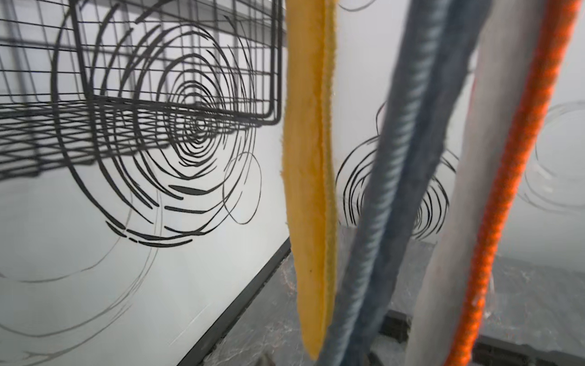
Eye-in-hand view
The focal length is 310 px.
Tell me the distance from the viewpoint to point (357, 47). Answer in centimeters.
61.7 cm from the camera.
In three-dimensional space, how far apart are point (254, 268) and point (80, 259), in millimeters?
It's about 302 mm.
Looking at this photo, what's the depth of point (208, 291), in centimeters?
About 44.8 cm from the camera.
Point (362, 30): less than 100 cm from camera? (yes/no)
yes
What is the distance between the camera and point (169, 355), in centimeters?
Approximately 37.8 cm.
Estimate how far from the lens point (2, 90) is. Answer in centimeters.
Roughly 22.7 cm.
